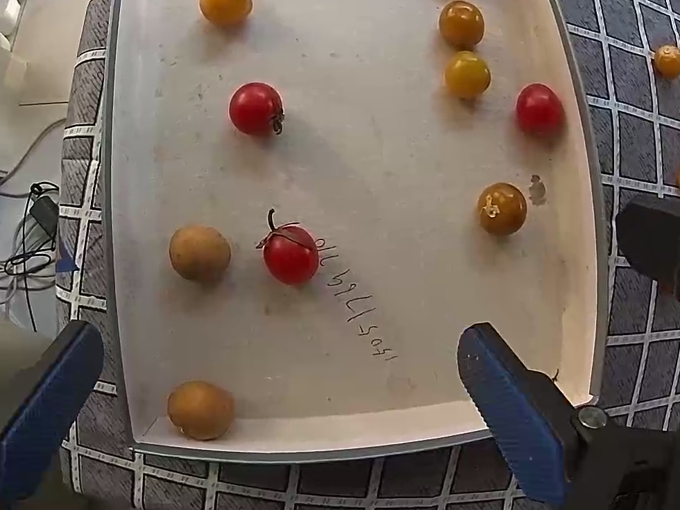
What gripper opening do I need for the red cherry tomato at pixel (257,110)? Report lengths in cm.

2.3

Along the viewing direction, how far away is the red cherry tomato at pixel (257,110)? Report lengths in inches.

6.9

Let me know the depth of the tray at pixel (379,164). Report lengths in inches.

7.4

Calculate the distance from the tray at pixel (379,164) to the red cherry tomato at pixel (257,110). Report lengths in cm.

6.0

